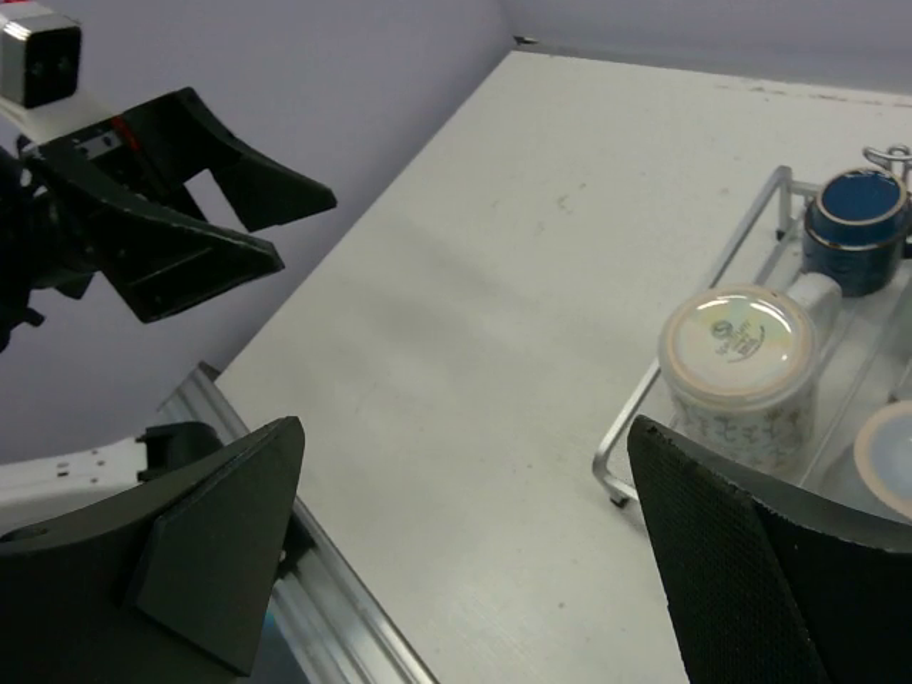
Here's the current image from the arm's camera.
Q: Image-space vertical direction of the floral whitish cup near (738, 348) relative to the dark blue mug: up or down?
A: down
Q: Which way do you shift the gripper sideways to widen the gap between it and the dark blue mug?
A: left
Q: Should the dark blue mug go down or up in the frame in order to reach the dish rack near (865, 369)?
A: down
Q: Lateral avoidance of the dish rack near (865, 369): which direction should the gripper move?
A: left
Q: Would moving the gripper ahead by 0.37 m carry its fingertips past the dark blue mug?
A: yes
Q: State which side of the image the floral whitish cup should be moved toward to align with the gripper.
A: left
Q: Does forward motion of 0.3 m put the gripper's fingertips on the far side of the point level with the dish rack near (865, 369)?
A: yes
